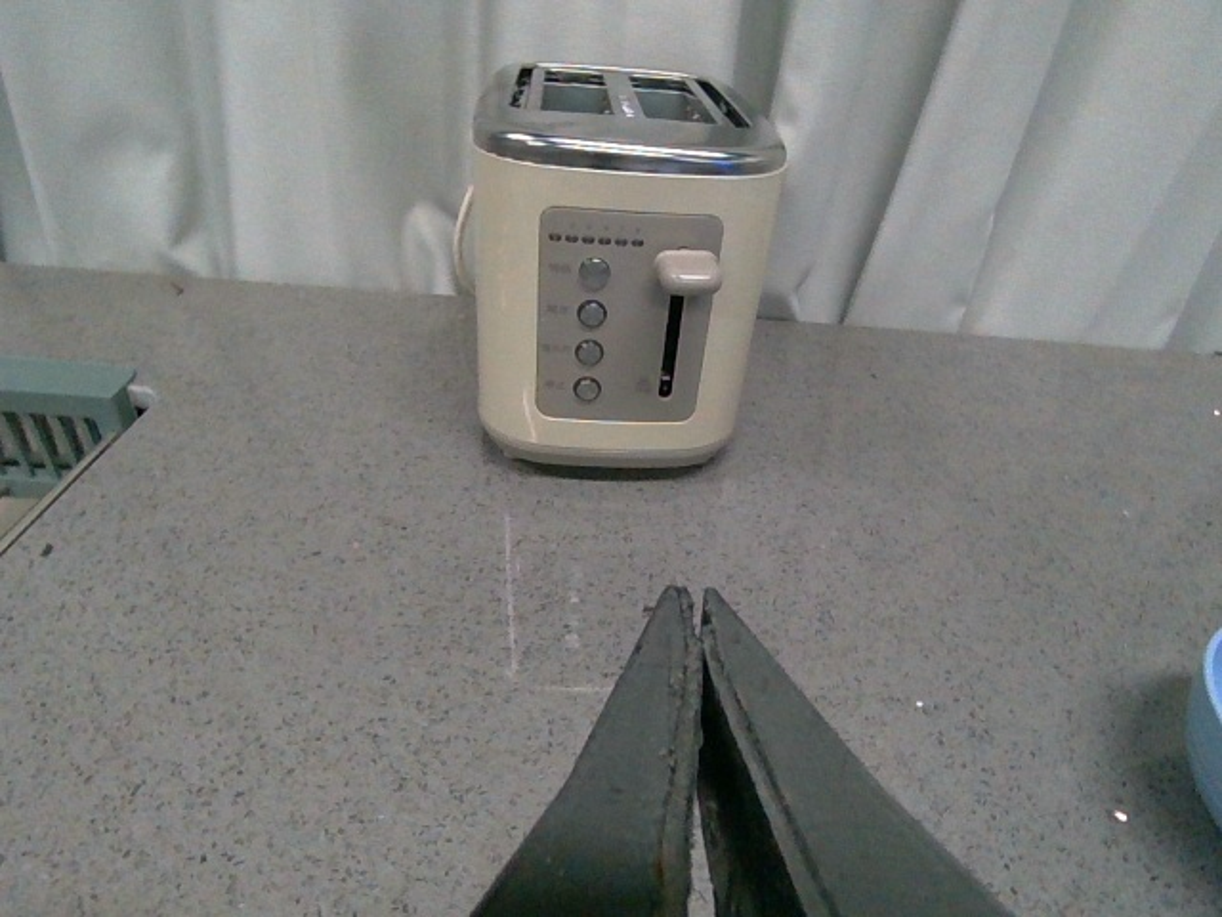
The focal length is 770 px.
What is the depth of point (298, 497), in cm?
41.6
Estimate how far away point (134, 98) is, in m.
0.574
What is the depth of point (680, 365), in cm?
39.8
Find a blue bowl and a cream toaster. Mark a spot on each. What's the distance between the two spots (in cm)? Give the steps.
Blue bowl: at (1207, 686), depth ~ 27.3 cm
Cream toaster: at (631, 182), depth ~ 34.6 cm
Difference in the image plane ~ 29.4 cm
Depth difference = 34.6 - 27.3 = 7.3 cm
Distance = sqrt(difference in the image plane**2 + depth difference**2) = sqrt(29.4**2 + 7.3**2) = 30.3 cm
